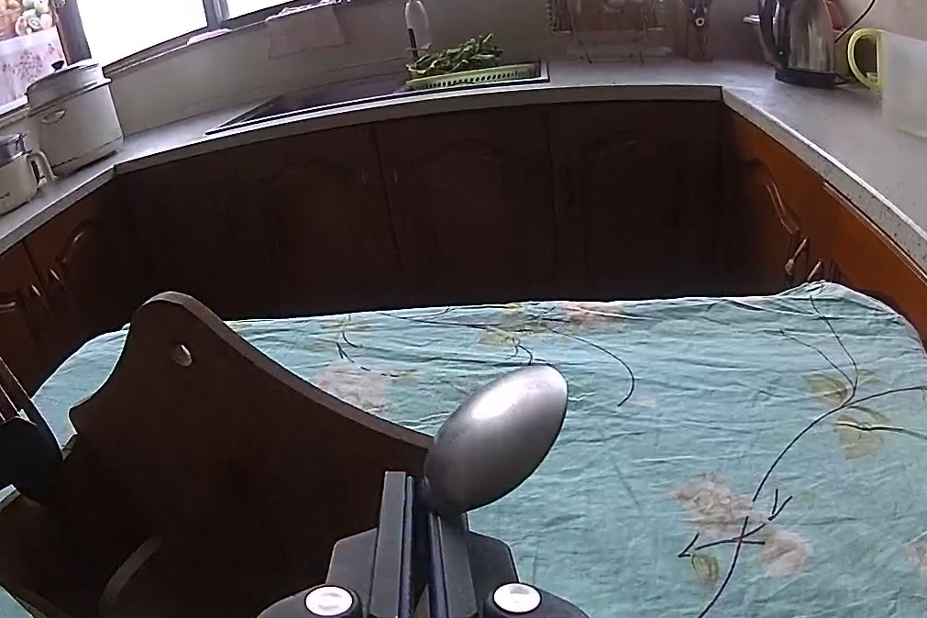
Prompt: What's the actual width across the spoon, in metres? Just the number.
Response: 0.019

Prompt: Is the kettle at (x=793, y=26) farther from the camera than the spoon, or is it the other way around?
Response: kettle

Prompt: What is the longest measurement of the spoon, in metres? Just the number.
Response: 0.038

